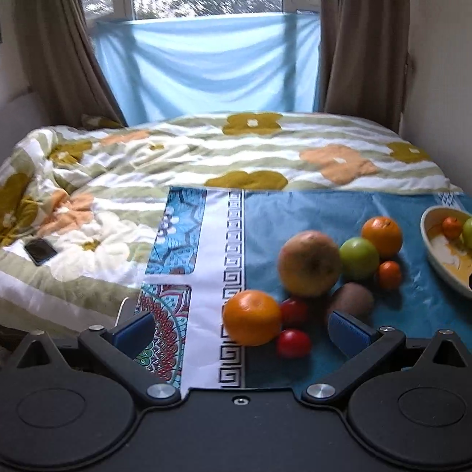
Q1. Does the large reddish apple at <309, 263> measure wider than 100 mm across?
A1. No

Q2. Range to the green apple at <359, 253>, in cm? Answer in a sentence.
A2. The estimated depth of the green apple at <359, 253> from the camera is 29.7 cm.

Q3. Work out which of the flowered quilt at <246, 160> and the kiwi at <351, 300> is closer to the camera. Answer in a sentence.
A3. The nearer to the camera, of the flowered quilt at <246, 160> and the kiwi at <351, 300>, is the kiwi.

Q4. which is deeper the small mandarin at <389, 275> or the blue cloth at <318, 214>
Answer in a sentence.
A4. Given the small mandarin at <389, 275> and the blue cloth at <318, 214>, the farther one from the lens is the blue cloth.

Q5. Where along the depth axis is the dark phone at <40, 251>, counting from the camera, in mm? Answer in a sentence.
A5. Looking through the camera, the dark phone at <40, 251> is about 648 mm away.

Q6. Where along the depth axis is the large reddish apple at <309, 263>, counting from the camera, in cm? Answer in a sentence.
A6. The distance between the lens and the large reddish apple at <309, 263> is 27.2 cm.

